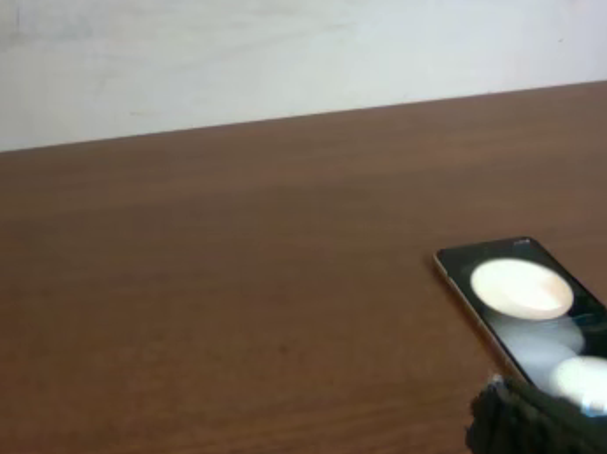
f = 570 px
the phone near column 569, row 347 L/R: Right
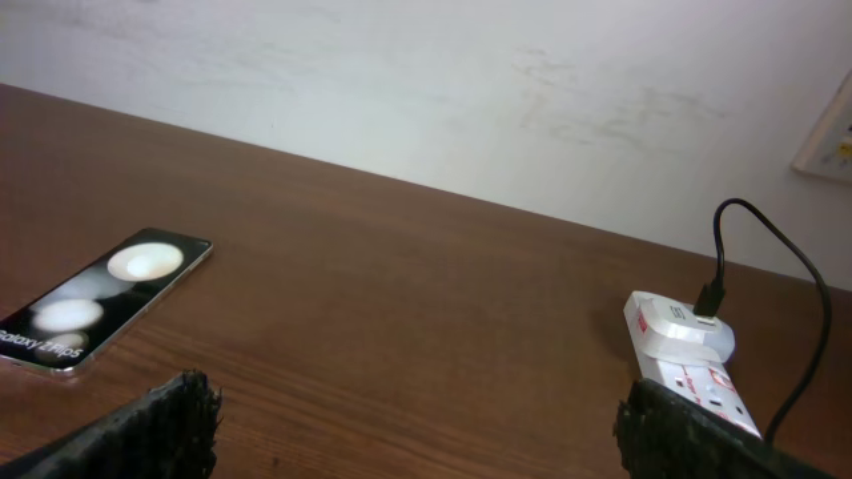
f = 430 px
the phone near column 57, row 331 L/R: Left
